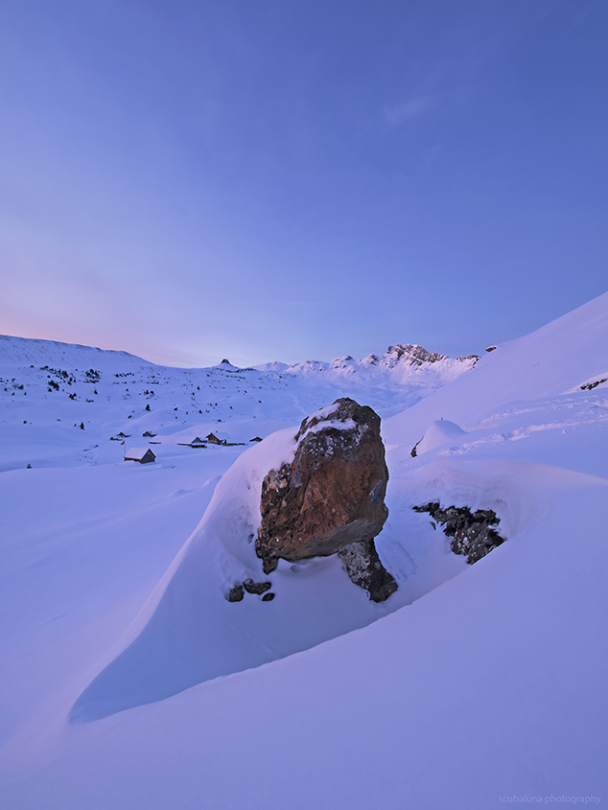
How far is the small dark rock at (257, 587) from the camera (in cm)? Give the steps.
Edges: (242, 583), (270, 587)
Actual span ≈ 31.9 cm
Span in pixels = sqrt((270 - 242)^2 + (587 - 583)^2) = 28 px
Focal length ≈ 320 px
Distance = focal length * actual span / span in pixels = 320 * 31.9 / 28 = 364.6 cm
